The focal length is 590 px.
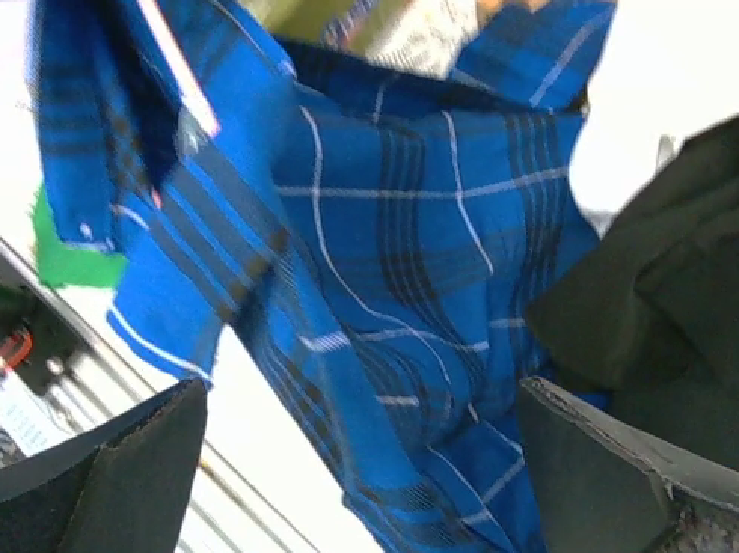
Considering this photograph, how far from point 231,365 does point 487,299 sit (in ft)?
0.82

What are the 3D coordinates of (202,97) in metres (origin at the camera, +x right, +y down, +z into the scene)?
(-0.056, -0.060, 0.199)

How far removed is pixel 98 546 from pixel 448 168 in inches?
14.35

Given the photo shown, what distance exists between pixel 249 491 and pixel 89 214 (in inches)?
12.45

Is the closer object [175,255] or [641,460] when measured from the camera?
[641,460]

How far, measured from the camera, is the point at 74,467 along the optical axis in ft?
0.27

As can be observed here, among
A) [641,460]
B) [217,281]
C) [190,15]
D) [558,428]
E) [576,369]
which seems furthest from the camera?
[576,369]

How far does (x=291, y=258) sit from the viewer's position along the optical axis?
0.18 metres

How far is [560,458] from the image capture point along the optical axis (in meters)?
0.11

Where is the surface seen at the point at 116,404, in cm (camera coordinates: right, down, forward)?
(-24.2, 12.3, 55.5)

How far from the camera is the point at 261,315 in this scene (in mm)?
189

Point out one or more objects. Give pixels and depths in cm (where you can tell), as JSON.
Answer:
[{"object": "blue fabric", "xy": [389, 284]}, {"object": "black garment", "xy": [676, 299], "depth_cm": 37.5}]

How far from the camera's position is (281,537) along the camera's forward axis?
0.48 metres

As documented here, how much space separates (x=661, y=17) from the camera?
37.9cm

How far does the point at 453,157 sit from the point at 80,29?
0.25 meters

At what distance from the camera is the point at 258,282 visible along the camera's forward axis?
0.18m

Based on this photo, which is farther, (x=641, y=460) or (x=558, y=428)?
(x=558, y=428)

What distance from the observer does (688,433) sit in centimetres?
40.8
